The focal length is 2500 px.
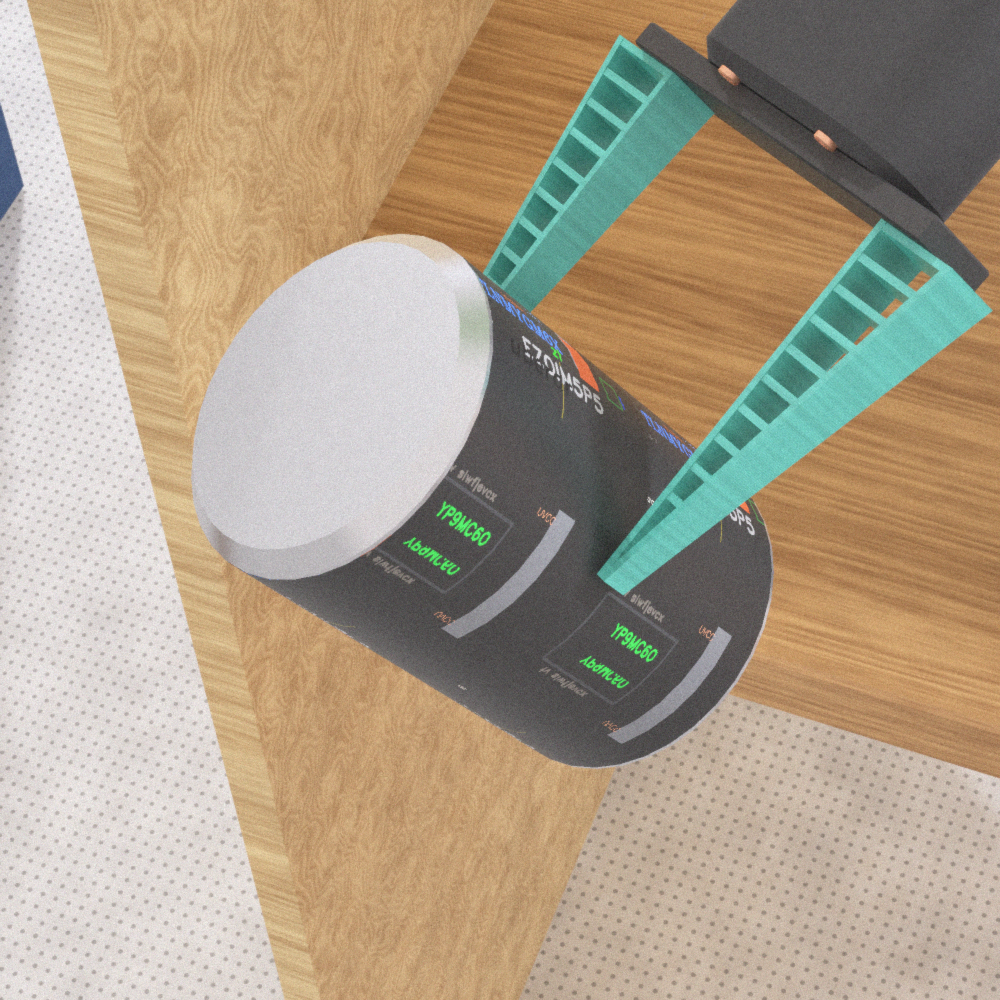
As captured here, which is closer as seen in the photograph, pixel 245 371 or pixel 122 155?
pixel 245 371

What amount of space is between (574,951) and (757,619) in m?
1.167

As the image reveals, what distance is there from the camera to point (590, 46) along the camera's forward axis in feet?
3.159

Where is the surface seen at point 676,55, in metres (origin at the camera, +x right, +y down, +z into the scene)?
(0.037, -0.094, 0.525)

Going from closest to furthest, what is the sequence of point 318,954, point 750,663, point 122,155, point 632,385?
point 122,155 → point 750,663 → point 632,385 → point 318,954

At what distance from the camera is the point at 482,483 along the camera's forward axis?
460 millimetres

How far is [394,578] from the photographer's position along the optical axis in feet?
1.526

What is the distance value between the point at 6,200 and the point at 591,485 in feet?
5.394

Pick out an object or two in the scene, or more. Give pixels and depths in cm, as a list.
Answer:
- can (471, 504): 46.0 cm

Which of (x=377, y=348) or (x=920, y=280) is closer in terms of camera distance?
(x=377, y=348)

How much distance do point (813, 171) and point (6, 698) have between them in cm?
137.7

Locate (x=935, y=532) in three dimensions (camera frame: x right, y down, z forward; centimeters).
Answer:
(14.4, 1.1, 82.5)

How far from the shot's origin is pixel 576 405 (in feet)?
1.578

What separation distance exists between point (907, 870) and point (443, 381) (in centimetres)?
128.6

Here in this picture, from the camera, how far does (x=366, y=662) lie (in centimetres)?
107.2

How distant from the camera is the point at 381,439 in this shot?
0.461 m

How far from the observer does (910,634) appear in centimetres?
80.3

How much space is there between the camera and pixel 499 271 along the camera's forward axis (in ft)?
1.780
